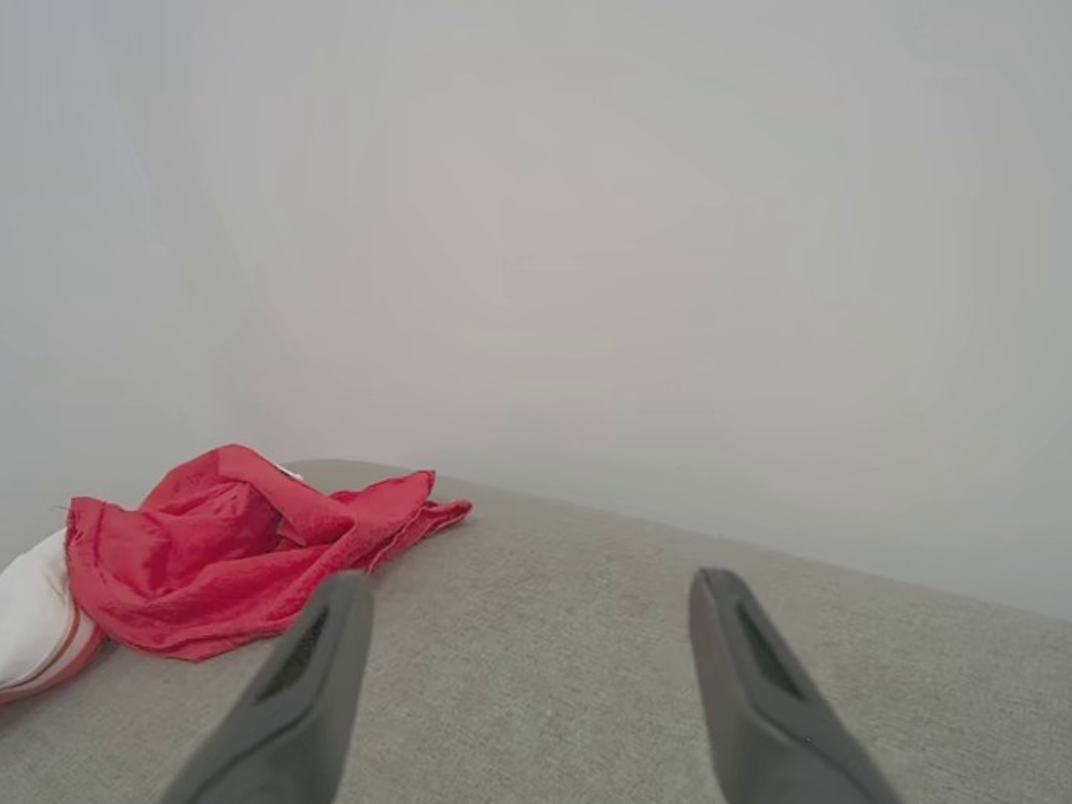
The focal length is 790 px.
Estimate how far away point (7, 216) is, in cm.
80.4
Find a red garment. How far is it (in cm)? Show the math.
Position in the image: (196, 568)
Edge pixels: (76, 601), (433, 476)
Span in the image = √((433 - 76)² + (601 - 476)²) = 378 px
Actual span ≈ 21.5 cm
Distance from the camera = focal length · actual span / span in the image = 790 · 21.5 / 378 = 44.9 cm
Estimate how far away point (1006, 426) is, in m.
0.49
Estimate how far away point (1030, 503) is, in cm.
50.5
